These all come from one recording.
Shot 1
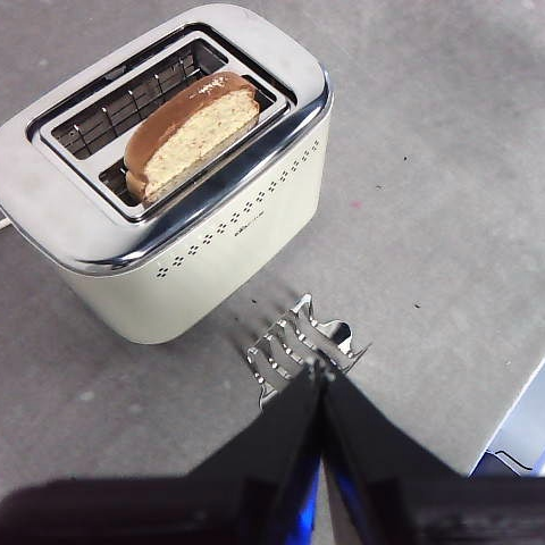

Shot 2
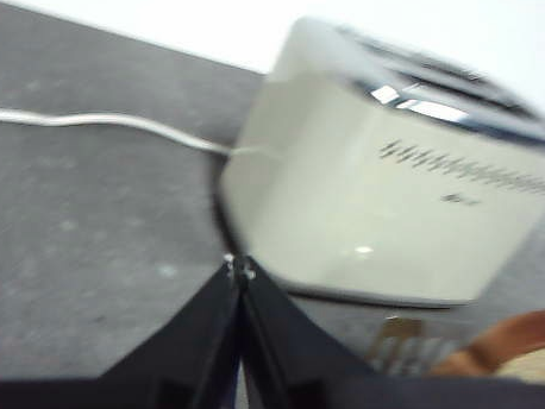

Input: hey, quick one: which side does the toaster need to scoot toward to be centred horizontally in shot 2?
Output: left
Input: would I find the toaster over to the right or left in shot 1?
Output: left
